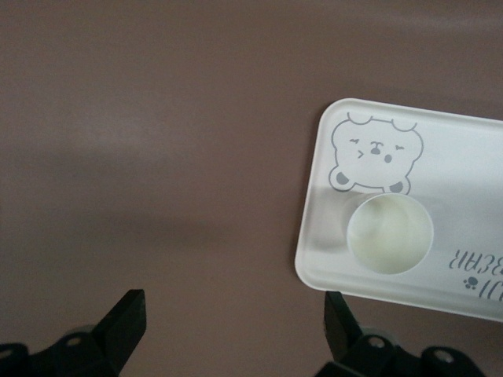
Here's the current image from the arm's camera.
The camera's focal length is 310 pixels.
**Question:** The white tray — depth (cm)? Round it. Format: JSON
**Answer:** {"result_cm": 34}

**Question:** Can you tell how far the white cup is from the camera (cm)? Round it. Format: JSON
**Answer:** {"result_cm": 35}

